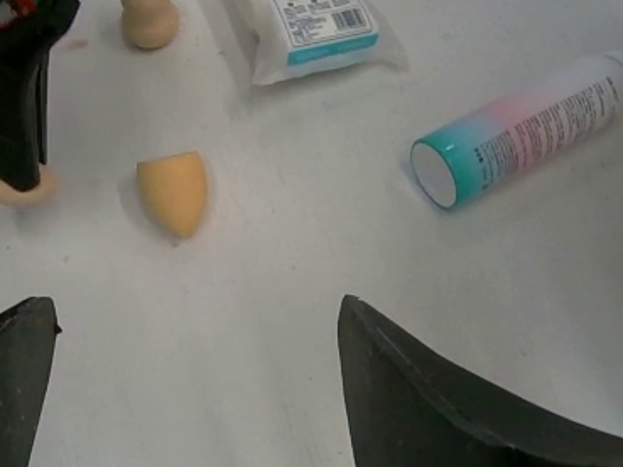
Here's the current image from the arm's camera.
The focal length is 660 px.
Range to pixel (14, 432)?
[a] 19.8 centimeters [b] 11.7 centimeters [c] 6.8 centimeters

[b] 11.7 centimeters

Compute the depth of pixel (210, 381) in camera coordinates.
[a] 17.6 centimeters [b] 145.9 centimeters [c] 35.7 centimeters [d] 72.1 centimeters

[c] 35.7 centimeters

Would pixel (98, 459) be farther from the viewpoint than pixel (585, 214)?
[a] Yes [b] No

[b] No

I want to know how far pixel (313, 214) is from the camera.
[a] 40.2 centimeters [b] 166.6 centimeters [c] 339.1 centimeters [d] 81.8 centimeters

[a] 40.2 centimeters

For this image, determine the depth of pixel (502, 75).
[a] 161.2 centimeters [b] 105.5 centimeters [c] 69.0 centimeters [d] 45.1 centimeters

[d] 45.1 centimeters

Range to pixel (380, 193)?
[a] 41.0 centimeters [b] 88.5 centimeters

[a] 41.0 centimeters

